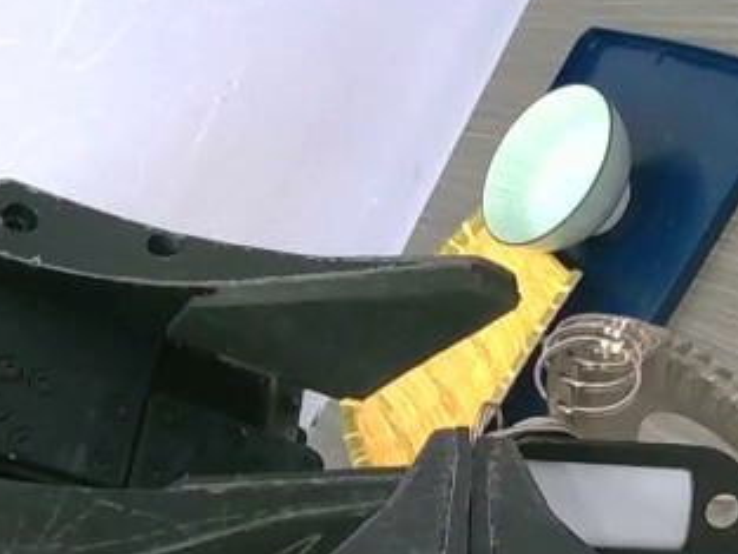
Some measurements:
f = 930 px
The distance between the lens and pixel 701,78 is 57 cm.
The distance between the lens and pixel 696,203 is 53 cm.
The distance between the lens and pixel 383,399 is 68 cm.
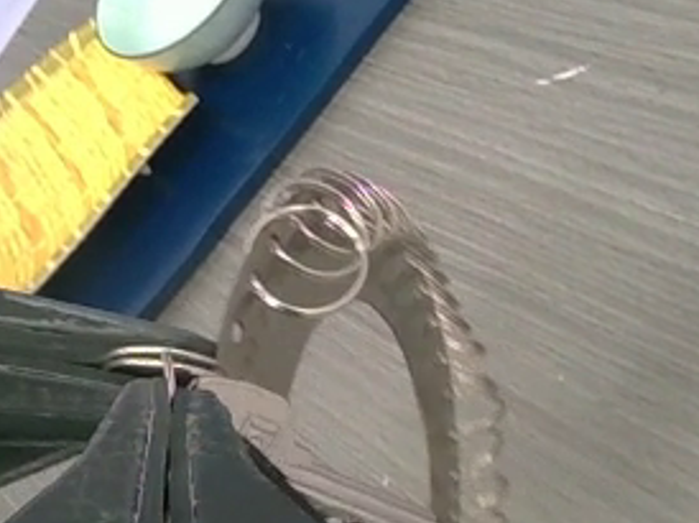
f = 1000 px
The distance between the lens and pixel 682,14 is 46 cm.
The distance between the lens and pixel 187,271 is 53 cm.
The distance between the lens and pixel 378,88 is 53 cm.
